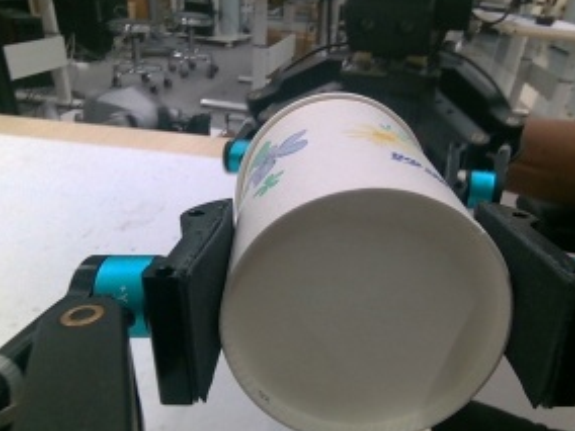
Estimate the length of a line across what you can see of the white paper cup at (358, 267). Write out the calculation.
Actual size ≈ 5.2 cm
Endpoints: (229, 363), (454, 197)
Size in pixels = √((454 - 229)² + (363 - 197)²) = 280 px
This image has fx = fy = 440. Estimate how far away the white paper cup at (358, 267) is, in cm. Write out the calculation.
Depth = focal length · actual size / size in pixels = 440 · 5.2 / 280 = 8.2 cm
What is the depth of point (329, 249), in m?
0.078
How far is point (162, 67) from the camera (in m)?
3.381
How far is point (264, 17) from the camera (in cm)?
238.0
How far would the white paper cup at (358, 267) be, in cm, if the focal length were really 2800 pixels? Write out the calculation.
Depth = focal length · actual size / size in pixels = 2800 · 5.2 / 280 = 52.0 cm
